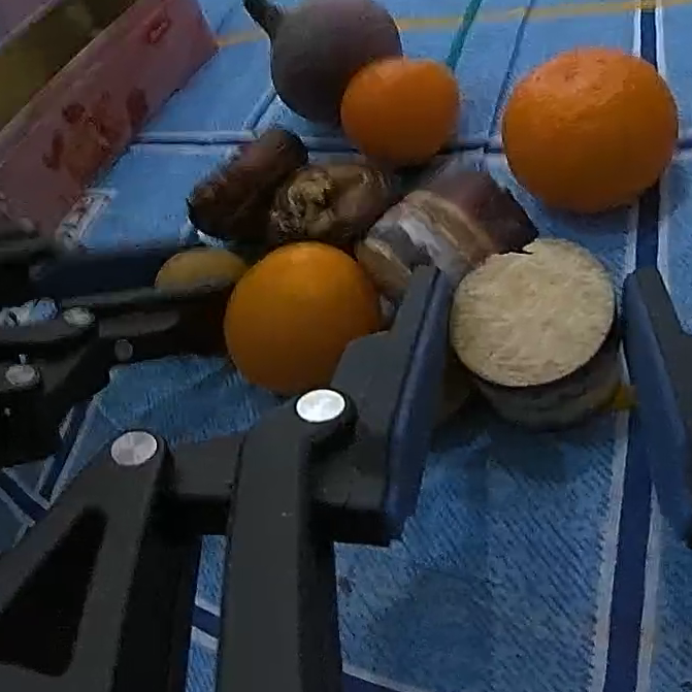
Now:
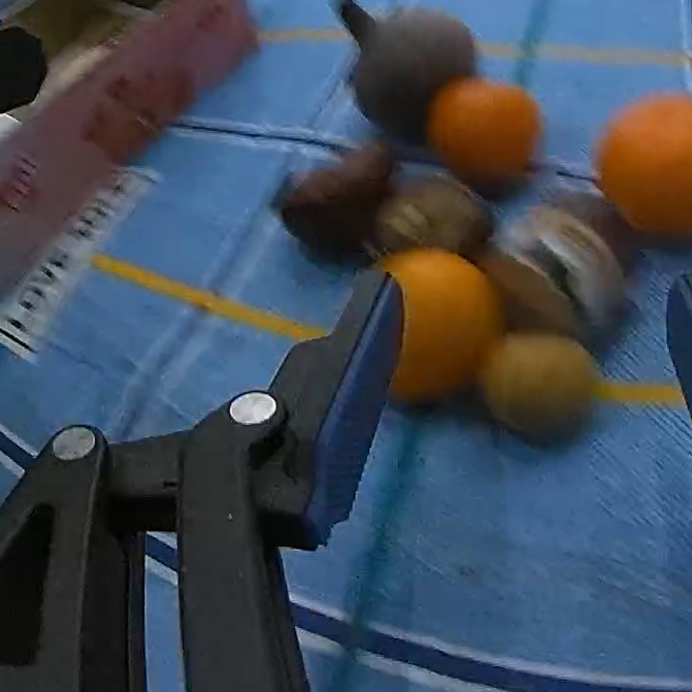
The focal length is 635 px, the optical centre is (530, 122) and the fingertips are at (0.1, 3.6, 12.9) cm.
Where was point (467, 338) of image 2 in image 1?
[324, 334]
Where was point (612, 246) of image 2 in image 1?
[490, 230]
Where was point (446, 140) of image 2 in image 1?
[354, 126]
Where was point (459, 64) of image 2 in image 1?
[375, 45]
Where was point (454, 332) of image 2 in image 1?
[302, 327]
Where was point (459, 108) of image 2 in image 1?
[362, 91]
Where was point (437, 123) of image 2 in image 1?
[347, 109]
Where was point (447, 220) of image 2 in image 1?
[342, 210]
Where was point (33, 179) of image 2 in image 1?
[3, 212]
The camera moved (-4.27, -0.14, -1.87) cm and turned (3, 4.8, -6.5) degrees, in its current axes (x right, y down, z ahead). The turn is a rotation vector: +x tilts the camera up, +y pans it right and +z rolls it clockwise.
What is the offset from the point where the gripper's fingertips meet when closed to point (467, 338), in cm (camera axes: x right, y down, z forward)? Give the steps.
In image 1: (324, 334)
Lens distortion: large, but it has little effect on this depth
With the camera's turn undone = (324, 334) rotated by (-3, -4.8, 6.5) degrees = (233, 350)
Shift in x = 233 - 467 = -234 px
Pixels from centre = 233 - 530 = -297 px
Depth = (focal length * move right - pixels from centre * move ahead) / shift = (635 * (-4.27) - (-297) * (-1.87)) / (-234) = (-2711.45 - 555.39) / (-234) = -3266.84 / (-234) = 14.0 cm
Right of the camera ≈ -1.4 cm
Down from the camera ≈ 4.9 cm
From the fingertips = (right, down, depth) - fingertips = (-1.4, 4.9, 14.0) - (0.1, 3.6, 12.9) = (-1.5, 1.3, 1.1) cm
Would closing now pinch that exact spot? maybe
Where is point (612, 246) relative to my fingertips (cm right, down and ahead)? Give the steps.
In image 1: (490, 230)
Lens distortion: small
With the camera's turn undone = (490, 230) rotated by (-3, -4.8, 6.5) degrees = (421, 257)
Shift in x = 421 - 612 = -191 px
Pixels from centre = 421 - 530 = -109 px
Depth = (focal length * move right - pixels from centre * move ahead) / shift = (635 * (-4.27) - (-109) * (-1.87)) / (-191) = (-2711.45 - 203.83) / (-191) = -2915.28 / (-191) = 15.3 cm
Right of the camera = (x - centre x) * depth / focal length = (612 - 530) * 15.3 / 635 = 2.0 cm
Down from the camera = (y - centre y) * depth / focal length = (246 - 122) * 15.3 / 635 = 3.0 cm
From the fingertips = (right, down, depth) - fingertips = (2.0, 3.0, 15.3) - (0.1, 3.6, 12.9) = (1.9, -0.6, 2.4) cm
Would closing now pinch that exact spot? no
